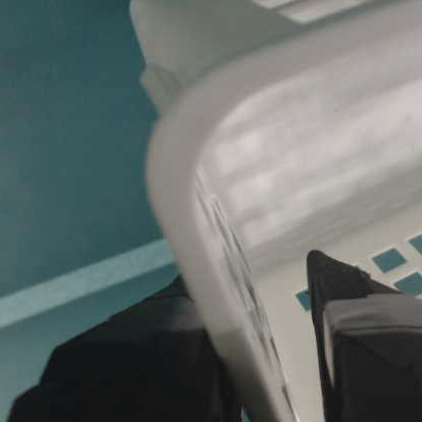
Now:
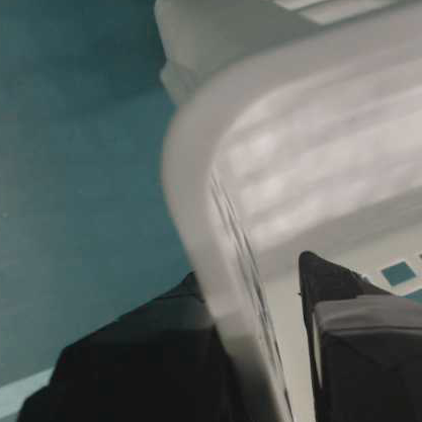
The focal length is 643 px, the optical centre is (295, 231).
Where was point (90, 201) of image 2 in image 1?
[71, 145]
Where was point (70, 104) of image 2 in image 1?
[56, 58]
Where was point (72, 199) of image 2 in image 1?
[55, 142]
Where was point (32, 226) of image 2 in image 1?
[20, 165]
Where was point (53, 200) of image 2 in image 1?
[39, 143]
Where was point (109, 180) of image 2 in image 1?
[88, 127]
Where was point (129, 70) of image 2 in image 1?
[106, 30]
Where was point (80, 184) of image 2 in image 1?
[63, 129]
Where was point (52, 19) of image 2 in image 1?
out of view
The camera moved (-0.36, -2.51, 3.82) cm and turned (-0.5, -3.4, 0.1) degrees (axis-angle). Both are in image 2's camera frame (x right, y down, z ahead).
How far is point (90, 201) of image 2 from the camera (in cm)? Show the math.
In image 1: (71, 145)
Lens distortion: small
With the camera's turn undone = (71, 145) rotated by (0.5, 3.4, -0.1) degrees = (113, 141)
Shift in y = 141 - 201 = -60 px
Pixels from centre = 141 - 231 = -90 px
Depth = (focal length · move down - pixels from centre · move ahead) / shift = (643 · (-2.51) - (-90) · 3.82) / (-60) = (-1613.93 - (-343.8)) / (-60) = -1270.13 / (-60) = 21.2 cm
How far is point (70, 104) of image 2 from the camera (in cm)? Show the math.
In image 1: (56, 58)
Lens distortion: small
With the camera's turn undone = (56, 58) rotated by (0.5, 3.4, -0.1) degrees = (98, 56)
Shift in y = 56 - 104 = -48 px
Pixels from centre = 56 - 231 = -175 px
Depth = (focal length · move down - pixels from centre · move ahead) / shift = (643 · (-2.51) - (-175) · 3.82) / (-48) = (-1613.93 - (-668.5)) / (-48) = -945.43 / (-48) = 19.7 cm
